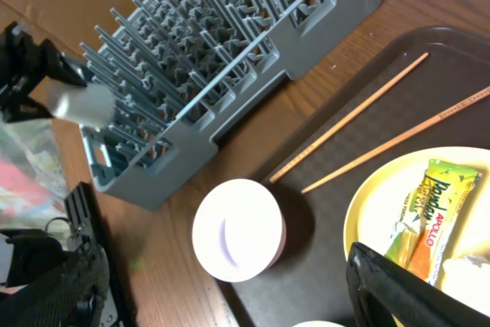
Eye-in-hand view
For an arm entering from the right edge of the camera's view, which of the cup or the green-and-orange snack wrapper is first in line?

the green-and-orange snack wrapper

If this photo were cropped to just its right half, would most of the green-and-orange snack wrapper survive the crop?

yes

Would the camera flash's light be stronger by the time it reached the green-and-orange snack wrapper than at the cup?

yes

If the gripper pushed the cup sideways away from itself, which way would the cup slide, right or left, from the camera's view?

left

